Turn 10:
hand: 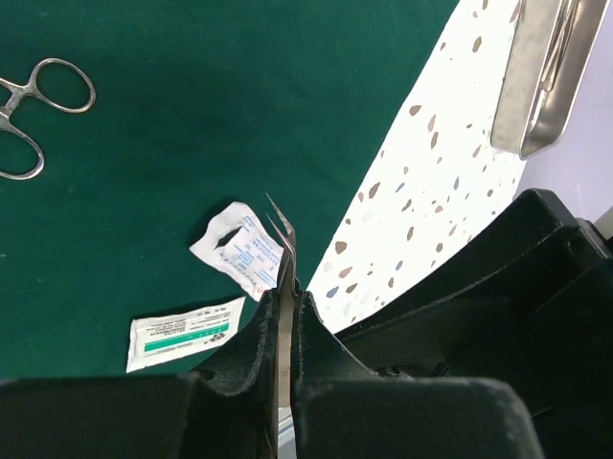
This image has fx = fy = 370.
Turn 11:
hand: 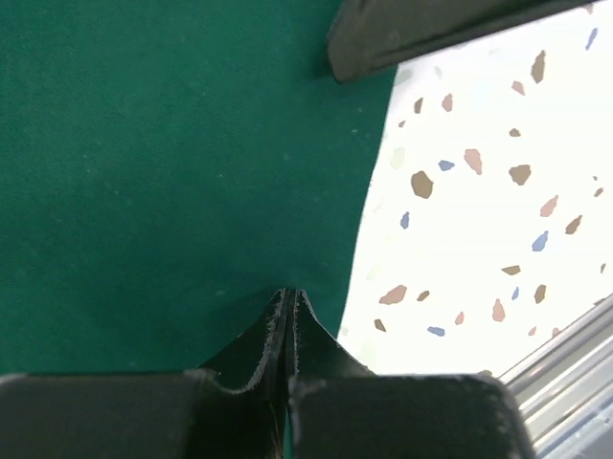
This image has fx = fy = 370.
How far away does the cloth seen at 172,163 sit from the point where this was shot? about 0.156 metres
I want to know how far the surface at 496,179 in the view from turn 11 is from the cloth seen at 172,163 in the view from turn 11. about 0.205 metres
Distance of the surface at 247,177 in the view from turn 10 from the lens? about 0.279 metres
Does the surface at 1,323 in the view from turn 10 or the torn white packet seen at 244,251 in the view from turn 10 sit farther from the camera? the torn white packet seen at 244,251 in the view from turn 10
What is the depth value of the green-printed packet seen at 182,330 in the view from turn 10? about 0.289 metres
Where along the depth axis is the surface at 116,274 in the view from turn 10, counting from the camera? about 0.241 metres
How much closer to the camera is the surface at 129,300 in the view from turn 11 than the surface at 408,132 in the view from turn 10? 0.226 metres
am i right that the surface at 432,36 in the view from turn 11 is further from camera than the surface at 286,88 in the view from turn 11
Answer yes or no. no
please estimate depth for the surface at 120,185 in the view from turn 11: about 0.153 metres
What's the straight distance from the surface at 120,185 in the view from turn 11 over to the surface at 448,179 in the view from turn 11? about 0.188 metres
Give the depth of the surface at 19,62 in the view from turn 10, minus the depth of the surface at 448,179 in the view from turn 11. -0.067 metres
